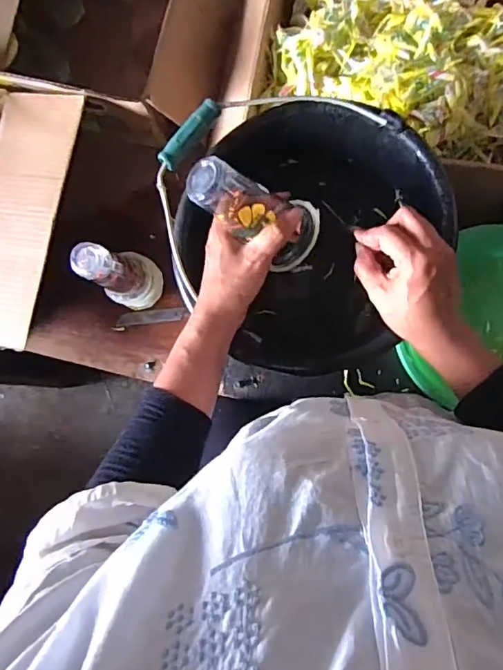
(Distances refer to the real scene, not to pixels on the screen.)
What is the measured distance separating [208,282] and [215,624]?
29.9cm

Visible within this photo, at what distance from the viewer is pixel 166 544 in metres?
0.24

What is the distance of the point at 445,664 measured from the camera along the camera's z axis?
7.22 inches

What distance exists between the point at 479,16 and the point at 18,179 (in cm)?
59.0

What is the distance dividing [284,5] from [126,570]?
682 mm

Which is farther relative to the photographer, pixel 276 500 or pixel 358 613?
pixel 276 500

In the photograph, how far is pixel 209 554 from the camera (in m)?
0.23

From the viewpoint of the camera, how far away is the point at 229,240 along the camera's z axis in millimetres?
449

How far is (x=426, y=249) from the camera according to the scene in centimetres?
41.0

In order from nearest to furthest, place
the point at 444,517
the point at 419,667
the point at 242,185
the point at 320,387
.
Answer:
the point at 419,667
the point at 444,517
the point at 242,185
the point at 320,387

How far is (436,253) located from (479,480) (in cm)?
22.0

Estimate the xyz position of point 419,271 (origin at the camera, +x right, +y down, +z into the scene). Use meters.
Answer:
(0.137, -0.052, 0.412)

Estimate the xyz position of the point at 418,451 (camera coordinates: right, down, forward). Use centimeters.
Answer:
(8.9, 6.2, 26.9)

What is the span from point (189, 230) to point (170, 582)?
34.2cm

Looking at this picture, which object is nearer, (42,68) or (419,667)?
(419,667)

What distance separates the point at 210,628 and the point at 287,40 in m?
0.63

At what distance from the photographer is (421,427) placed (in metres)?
0.29

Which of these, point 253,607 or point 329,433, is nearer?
point 253,607

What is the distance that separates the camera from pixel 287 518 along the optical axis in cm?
24.0

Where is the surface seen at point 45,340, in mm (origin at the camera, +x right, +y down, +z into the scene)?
(-294, 8, 720)

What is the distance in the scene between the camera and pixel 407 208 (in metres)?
0.44

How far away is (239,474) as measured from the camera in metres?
0.27

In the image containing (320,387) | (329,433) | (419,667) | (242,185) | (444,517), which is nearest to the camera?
(419,667)
